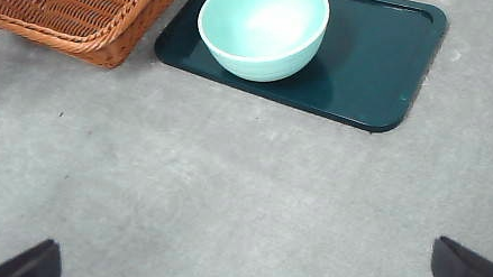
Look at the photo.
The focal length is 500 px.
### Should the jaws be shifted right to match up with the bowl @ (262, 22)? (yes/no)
Yes

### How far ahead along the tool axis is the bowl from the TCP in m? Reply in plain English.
About 0.407 m, forward only.

